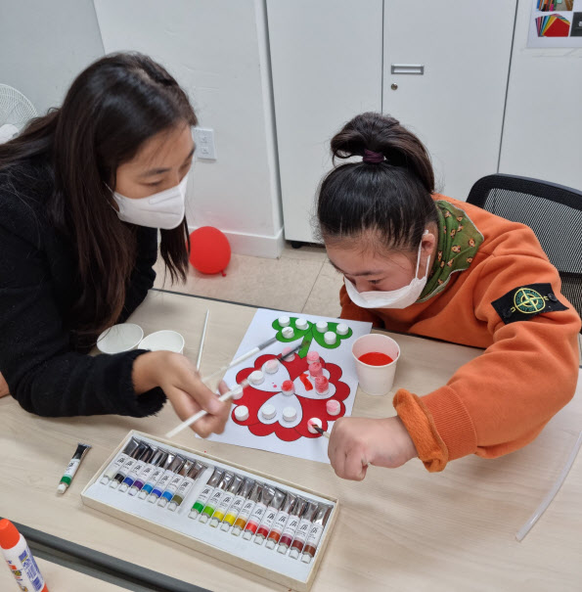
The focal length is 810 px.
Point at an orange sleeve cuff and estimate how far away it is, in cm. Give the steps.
Pixel: (437, 426)
Edge pixels: (403, 388), (463, 455)
Span in pixels = √((463 - 403)² + (455 - 388)²) = 90 px
Actual span ≈ 10.1 cm
Distance = focal length × actual span / span in pixels = 810 × 10.1 / 90 = 90.9 cm
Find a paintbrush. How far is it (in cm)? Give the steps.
Pixel: (225, 394)
Edge pixels: (165, 436), (301, 341)
Span in pixels = √((301 - 165)² + (436 - 341)²) = 166 px
Actual span ≈ 19.6 cm
Distance = focal length × actual span / span in pixels = 810 × 19.6 / 166 = 95.6 cm
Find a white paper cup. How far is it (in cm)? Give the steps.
Pixel: (376, 373)
Edge pixels: (375, 333), (377, 393)
Span in pixels = √((377 - 375)² + (393 - 333)²) = 60 px
Actual span ≈ 7.9 cm
Distance = focal length × actual span / span in pixels = 810 × 7.9 / 60 = 106.7 cm
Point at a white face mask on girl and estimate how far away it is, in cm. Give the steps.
Pixel: (391, 296)
Edge pixels: (353, 302), (427, 278)
Span in pixels = √((427 - 353)² + (302 - 278)²) = 78 px
Actual span ≈ 10.9 cm
Distance = focal length × actual span / span in pixels = 810 × 10.9 / 78 = 113.2 cm
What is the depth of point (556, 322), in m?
0.989
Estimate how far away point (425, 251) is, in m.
1.103
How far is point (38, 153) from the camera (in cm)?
107.6
